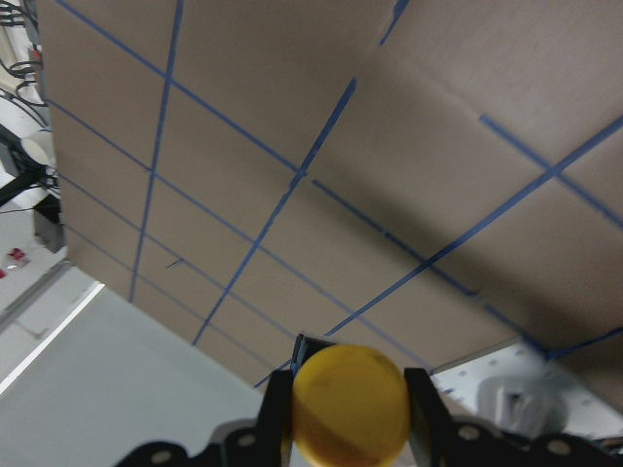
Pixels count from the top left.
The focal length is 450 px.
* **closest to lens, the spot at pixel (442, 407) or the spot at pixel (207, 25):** The spot at pixel (442, 407).
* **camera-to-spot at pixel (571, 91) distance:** 44.0 cm.
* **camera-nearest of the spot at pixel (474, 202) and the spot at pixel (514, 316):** The spot at pixel (474, 202).
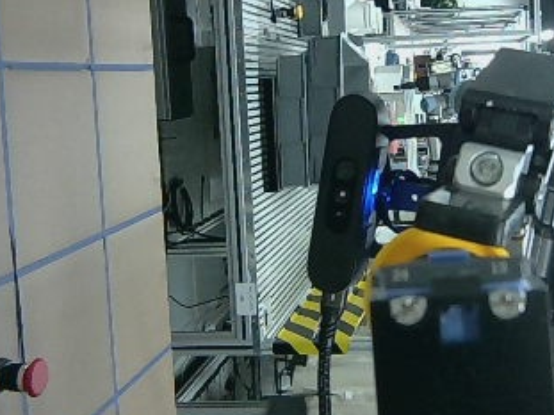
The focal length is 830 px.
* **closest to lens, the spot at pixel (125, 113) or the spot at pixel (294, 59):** The spot at pixel (125, 113).
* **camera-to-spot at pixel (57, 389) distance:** 110.3 cm.
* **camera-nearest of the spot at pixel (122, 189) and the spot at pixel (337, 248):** The spot at pixel (337, 248).
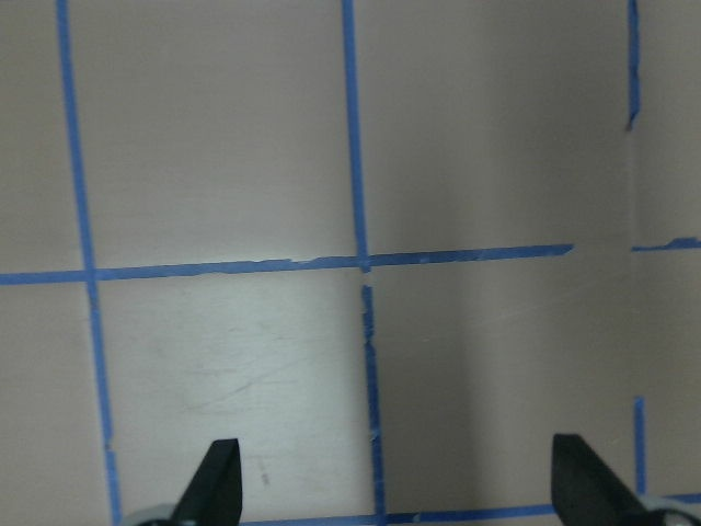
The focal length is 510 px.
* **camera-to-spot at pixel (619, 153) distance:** 44.5 cm.
